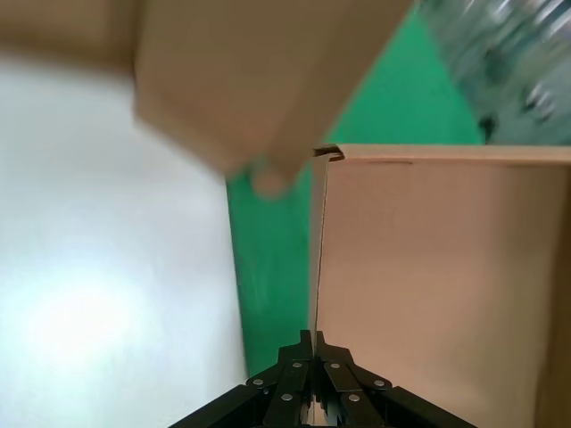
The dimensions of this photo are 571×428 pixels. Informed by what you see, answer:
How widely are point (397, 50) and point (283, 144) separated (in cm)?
56.6

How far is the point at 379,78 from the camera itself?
0.700 meters

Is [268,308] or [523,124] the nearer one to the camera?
[268,308]

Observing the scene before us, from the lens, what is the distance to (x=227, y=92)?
1.170 ft

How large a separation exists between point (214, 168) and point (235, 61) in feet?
0.447

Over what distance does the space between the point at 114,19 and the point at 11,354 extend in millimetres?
320

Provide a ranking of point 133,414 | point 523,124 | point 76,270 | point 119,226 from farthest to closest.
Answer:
point 523,124 > point 119,226 > point 76,270 > point 133,414

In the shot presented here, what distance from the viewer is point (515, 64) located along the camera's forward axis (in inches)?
127.21

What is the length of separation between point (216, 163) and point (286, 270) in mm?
153

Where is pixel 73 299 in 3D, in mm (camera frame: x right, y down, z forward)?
(-180, 70, 292)

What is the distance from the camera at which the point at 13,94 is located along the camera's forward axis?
0.354 meters

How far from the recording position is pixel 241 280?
367 mm

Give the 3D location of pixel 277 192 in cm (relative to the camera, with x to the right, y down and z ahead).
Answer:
(-1.3, -2.9, 42.9)

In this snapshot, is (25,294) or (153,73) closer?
(25,294)

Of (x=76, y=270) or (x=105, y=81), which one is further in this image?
(x=105, y=81)

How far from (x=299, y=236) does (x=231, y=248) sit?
0.089 metres

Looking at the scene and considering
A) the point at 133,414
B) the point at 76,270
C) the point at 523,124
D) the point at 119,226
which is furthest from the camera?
the point at 523,124

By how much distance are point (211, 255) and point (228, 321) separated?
0.231 ft

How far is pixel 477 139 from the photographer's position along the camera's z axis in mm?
757

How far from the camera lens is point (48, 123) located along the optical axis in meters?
0.356

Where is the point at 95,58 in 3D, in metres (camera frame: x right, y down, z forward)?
(-0.215, -0.177, 0.388)

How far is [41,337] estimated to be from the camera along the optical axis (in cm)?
27.0

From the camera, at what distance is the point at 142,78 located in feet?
1.208
